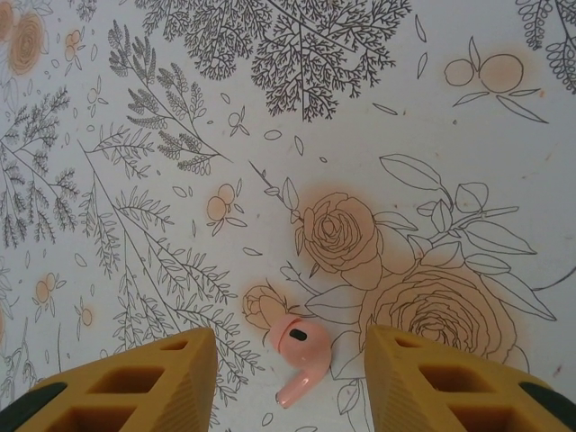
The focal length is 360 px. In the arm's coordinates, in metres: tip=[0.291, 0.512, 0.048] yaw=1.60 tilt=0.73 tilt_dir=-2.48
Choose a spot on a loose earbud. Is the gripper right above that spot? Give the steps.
Loose earbud: at (297, 353)
Spot straight below the gripper: (319, 331)
Error right in the image: about -0.006 m
Error up in the image: about -0.007 m
Image right, in the arm's axes = (cos(yaw), sin(yaw)) = (cos(1.60), sin(1.60)) = (-0.029, 1.000)
Image up, in the arm's axes = (-sin(yaw), cos(yaw)) = (-1.000, -0.029)
Move = error right * image right + error up * image up = -0.006 * (-0.029, 1.000) + (-0.007) * (-1.000, -0.029) = (0.007, -0.006) m
New position = tip + move = (0.291, 0.512) + (0.007, -0.006) = (0.298, 0.506) m
Distance to move = sqrt(0.007^2 + (-0.006)^2) = 0.009 m
Lined up (within 0.02 m)? 0.009 < 0.02, so yes
